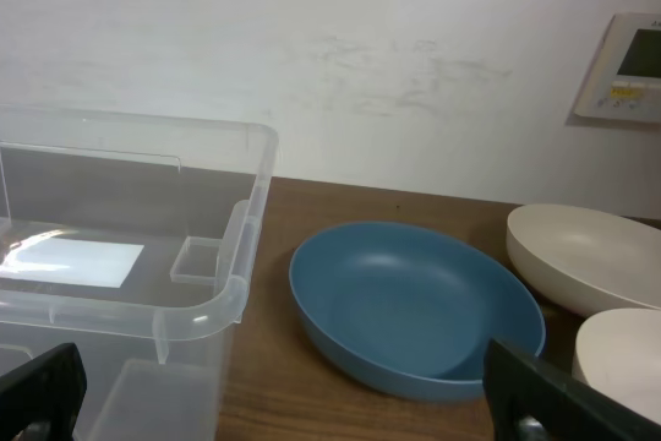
Input: From fingertips to the container at (x=75, y=216), what's the distance, in inches? Leave out the unit.
Output: 16.3
Input: Which way, and how far, should the hand shift sideways to be centered on the blue plate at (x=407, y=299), in inches? Leave out the unit. Positive means left.
Output: -4.9
Input: How much farther forward along the approach axis is the blue plate than the fingertips, in inches? Leave out the unit.
Output: 9.4
